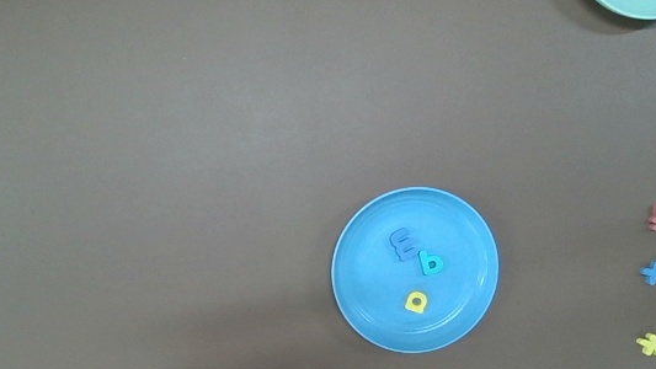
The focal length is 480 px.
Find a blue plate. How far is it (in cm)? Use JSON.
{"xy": [416, 261], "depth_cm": 57.5}
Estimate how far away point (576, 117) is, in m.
0.564
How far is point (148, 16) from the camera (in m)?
0.530
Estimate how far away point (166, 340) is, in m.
0.578
